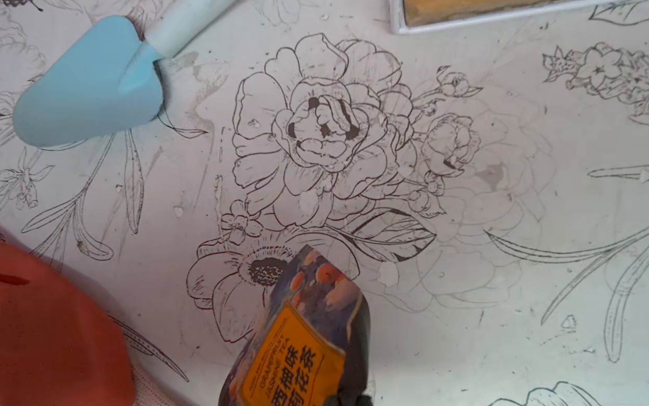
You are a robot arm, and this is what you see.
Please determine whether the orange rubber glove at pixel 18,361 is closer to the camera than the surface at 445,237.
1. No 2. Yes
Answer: 1
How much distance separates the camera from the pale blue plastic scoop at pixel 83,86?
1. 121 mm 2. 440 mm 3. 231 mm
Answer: 3
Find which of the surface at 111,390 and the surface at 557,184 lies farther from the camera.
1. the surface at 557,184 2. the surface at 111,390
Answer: 2
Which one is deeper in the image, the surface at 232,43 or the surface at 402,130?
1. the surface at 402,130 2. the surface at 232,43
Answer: 2
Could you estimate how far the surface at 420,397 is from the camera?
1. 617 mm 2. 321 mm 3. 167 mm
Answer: 3
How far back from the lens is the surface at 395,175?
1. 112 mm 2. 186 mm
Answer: 2
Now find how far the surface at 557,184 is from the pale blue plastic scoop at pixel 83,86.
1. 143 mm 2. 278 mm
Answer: 2
